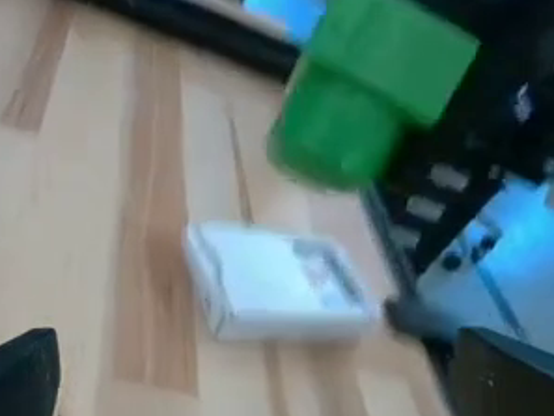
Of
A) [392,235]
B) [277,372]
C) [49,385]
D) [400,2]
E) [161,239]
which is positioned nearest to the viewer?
[49,385]

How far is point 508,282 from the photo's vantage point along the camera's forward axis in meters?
2.49

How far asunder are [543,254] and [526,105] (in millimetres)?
2430

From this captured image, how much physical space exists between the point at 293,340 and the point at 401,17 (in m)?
0.20

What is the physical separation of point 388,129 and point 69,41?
36.6cm

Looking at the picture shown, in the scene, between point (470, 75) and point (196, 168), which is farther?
point (196, 168)

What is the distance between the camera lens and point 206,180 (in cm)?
37.9

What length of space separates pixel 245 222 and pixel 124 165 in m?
0.08

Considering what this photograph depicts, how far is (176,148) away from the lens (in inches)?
15.41

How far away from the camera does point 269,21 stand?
628mm

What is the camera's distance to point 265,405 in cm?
25.9

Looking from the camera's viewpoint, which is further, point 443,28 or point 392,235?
point 392,235

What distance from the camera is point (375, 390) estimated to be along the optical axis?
302 mm

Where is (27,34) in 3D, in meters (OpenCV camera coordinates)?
(-0.175, -0.121, 0.413)

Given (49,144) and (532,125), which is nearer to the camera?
(49,144)

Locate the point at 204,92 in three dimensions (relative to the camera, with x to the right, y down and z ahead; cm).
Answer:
(-5.8, -9.0, 47.7)

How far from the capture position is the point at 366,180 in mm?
136

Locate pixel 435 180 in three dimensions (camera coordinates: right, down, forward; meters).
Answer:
(0.161, -0.028, 0.648)

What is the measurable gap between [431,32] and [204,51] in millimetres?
437

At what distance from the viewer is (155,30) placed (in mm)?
524

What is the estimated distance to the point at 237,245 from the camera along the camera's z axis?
30.4cm

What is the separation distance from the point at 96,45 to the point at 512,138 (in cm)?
43.7

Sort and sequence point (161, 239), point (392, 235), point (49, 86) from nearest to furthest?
1. point (161, 239)
2. point (49, 86)
3. point (392, 235)
